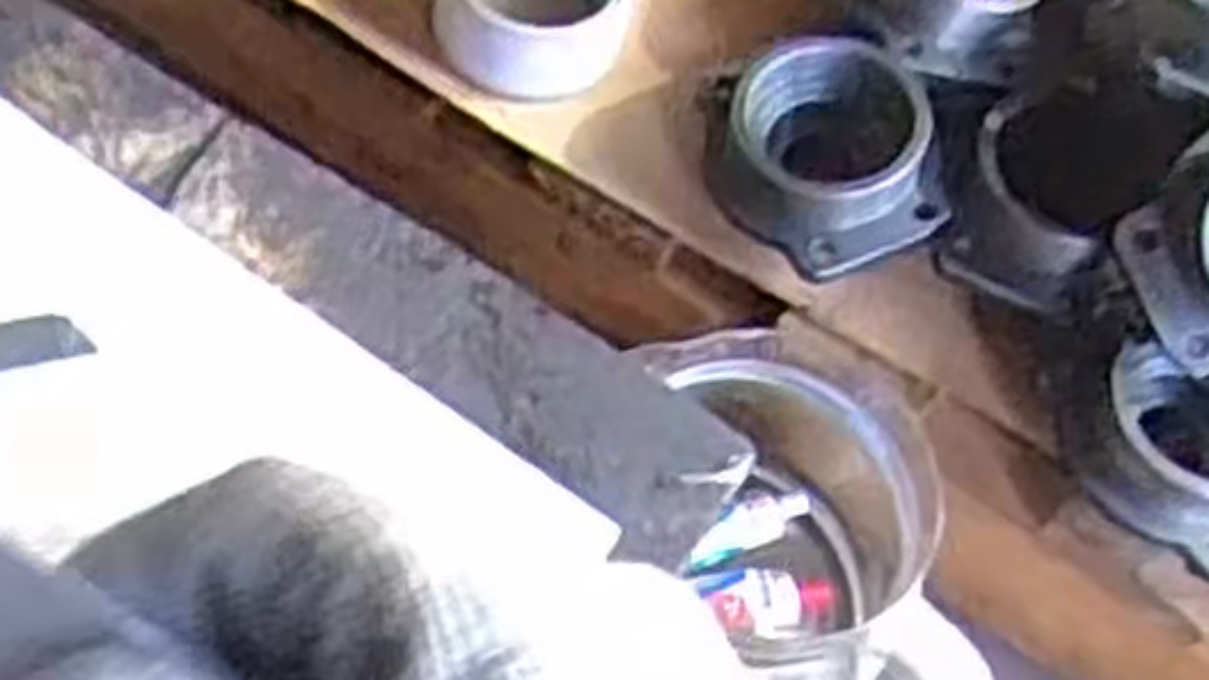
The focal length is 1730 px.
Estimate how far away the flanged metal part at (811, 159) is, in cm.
79.1
